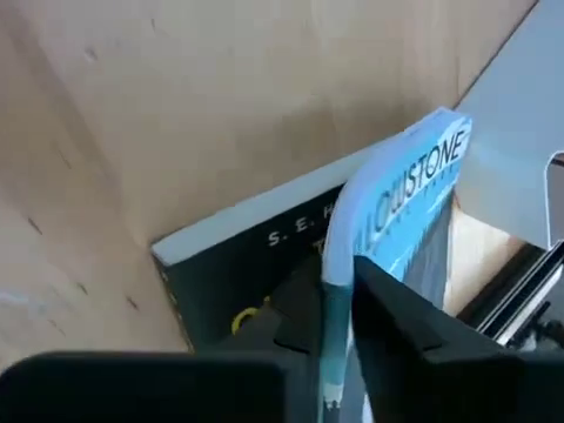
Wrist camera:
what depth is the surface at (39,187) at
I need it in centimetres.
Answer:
11.1
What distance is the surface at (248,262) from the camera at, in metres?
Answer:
0.141
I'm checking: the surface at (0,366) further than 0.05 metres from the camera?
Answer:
yep
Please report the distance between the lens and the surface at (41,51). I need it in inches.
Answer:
3.9
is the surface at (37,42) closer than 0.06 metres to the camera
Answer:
nope
